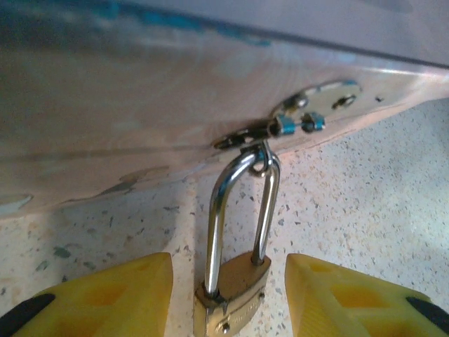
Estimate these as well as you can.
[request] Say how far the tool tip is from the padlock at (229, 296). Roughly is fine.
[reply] 1 cm
